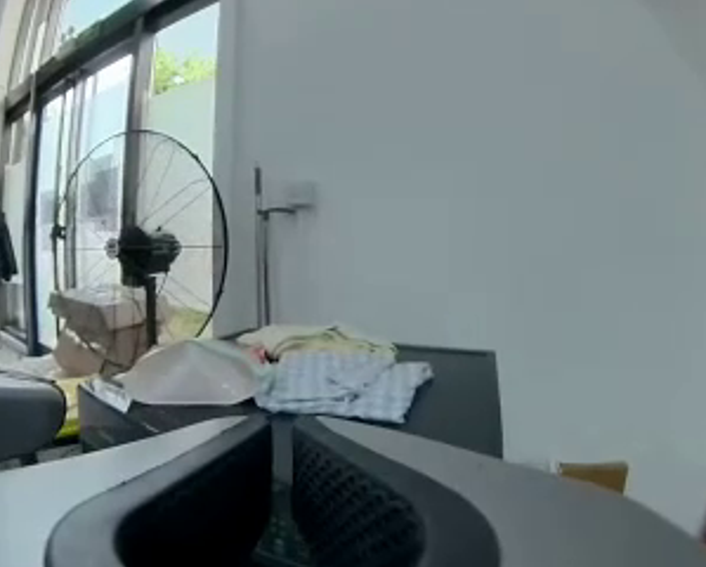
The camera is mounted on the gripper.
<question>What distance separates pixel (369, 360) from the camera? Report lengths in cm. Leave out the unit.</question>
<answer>58.5</answer>
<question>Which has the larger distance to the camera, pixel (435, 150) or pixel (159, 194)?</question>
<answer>pixel (159, 194)</answer>
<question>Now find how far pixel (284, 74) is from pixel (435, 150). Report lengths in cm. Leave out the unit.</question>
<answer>57.0</answer>
